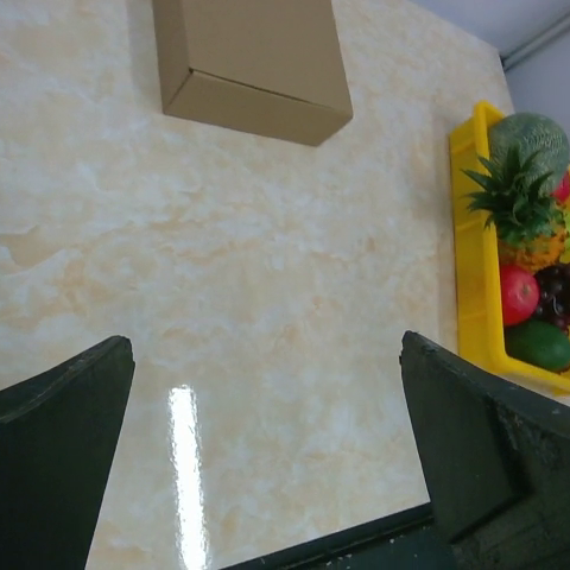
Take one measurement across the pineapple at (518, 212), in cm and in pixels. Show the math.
Actual size ≈ 14.9 cm
Edges: (498, 159), (540, 269)
Size in pixels = sqrt((540 - 498)^2 + (269 - 159)^2) = 118 px
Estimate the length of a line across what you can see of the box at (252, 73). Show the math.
Actual size ≈ 18.5 cm
Edges: (159, 73), (343, 73)
Size in pixels = 343 - 159 = 184 px
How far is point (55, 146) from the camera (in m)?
0.36
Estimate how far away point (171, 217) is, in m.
0.40
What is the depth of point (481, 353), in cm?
52.7
